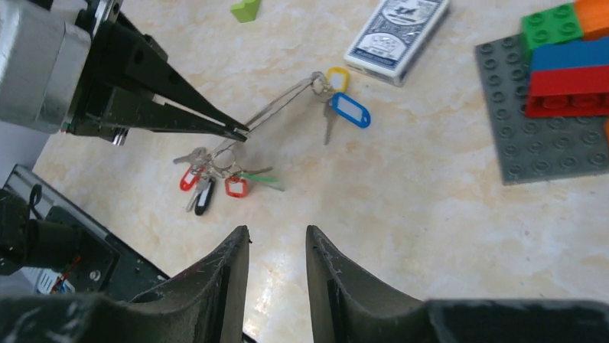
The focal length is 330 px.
If you trim the photo inward from its right edge, which gets cut off first, the yellow tag at (337, 74) or the red tag at (235, 184)? -> The yellow tag.
From the camera's view, which way should the gripper move to get away from the blue tag at (347, 107): right or left? -> Left.
So that the arms' paths don't cross, which object should the left-hand arm in the image handle, the red tag at (235, 184) or the blue tag at (347, 107)? -> The red tag.
